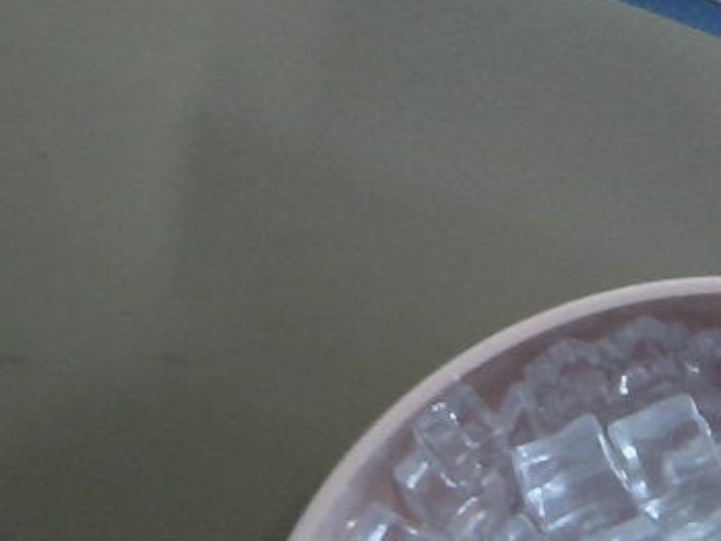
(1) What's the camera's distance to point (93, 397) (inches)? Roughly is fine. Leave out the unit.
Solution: 12
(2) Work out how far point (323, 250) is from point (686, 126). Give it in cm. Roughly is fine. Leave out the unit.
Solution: 12
